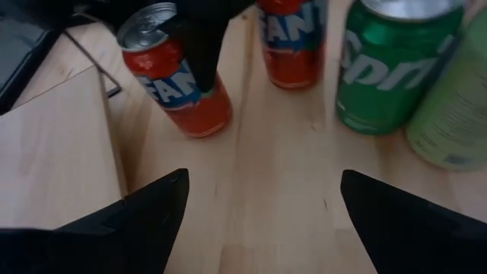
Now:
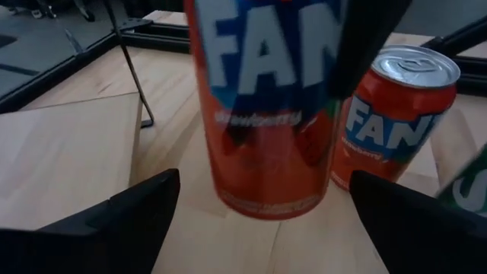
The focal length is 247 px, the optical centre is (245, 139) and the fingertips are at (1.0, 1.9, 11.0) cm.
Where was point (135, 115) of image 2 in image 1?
[98, 89]
